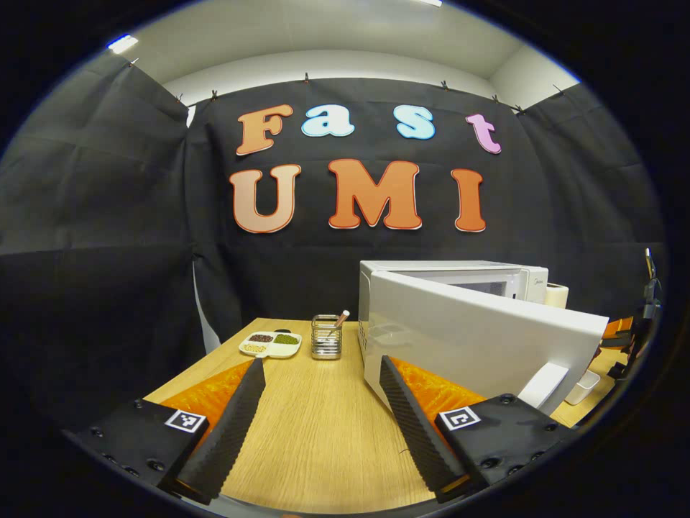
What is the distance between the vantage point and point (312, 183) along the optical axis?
862 mm

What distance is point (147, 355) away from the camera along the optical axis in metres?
0.563

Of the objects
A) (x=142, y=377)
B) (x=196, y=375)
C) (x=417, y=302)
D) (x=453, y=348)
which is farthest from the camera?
(x=142, y=377)

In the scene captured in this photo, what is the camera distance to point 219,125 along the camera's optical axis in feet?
2.761

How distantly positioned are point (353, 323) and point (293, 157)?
31.32 inches

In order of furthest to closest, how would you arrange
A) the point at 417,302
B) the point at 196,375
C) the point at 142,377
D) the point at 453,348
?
the point at 142,377 > the point at 196,375 > the point at 417,302 > the point at 453,348

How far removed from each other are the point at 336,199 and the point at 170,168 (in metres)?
0.776

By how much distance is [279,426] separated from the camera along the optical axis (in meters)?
0.250

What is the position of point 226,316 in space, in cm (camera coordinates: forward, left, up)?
(93.8, 54.9, -30.9)

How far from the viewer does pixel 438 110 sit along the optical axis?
0.848m

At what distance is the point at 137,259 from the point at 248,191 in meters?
0.551

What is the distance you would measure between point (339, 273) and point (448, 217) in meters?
0.520

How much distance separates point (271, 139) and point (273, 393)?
1045 mm

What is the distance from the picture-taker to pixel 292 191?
33.96 inches

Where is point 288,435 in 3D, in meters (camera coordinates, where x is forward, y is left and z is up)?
(0.232, 0.070, -0.292)

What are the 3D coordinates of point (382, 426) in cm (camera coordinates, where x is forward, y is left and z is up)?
(26.8, -7.0, -29.7)

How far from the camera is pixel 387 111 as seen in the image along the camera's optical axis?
0.857m

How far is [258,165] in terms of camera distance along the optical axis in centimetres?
85.8

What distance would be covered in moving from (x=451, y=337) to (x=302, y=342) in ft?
1.634

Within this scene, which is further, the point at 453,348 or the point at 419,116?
the point at 419,116

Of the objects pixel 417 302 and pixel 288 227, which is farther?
pixel 288 227

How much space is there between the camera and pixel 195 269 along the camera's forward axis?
88.7 centimetres
